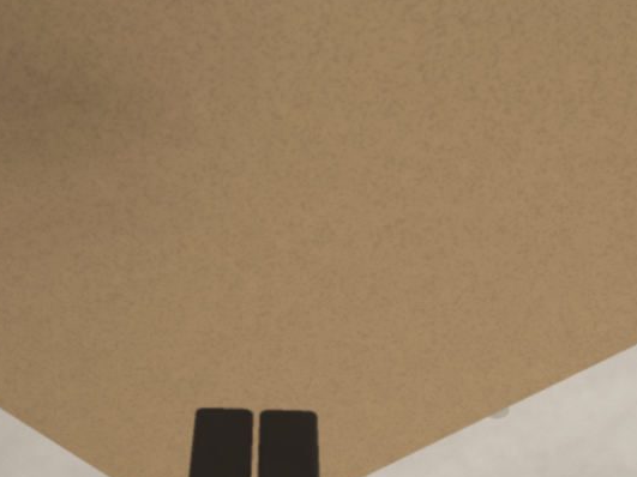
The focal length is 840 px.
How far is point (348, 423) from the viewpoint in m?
0.249

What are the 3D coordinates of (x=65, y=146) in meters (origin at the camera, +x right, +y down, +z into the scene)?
(-0.057, -0.021, 0.189)

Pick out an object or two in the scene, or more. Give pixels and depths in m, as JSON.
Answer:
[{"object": "box", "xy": [271, 186], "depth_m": 0.197}]

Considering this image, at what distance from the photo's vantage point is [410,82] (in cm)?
18.1

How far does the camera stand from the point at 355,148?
19.1cm

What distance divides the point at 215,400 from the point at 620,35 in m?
0.143

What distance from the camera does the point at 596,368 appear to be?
26.9 cm

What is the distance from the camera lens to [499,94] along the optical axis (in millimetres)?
183

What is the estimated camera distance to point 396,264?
212mm

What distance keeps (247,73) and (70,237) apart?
0.207ft

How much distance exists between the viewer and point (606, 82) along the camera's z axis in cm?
18.2

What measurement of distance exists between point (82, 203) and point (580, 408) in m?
0.176

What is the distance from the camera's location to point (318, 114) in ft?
0.608

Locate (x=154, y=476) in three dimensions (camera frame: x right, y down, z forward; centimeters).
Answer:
(-5.2, 7.5, 26.3)
